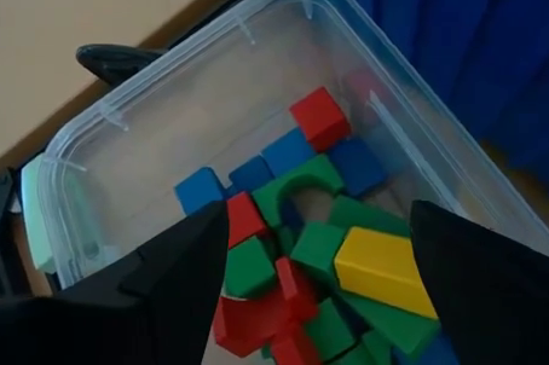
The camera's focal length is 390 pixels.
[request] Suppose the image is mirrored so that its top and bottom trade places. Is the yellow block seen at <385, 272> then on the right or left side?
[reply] Right
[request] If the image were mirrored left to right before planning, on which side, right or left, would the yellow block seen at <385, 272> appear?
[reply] Left
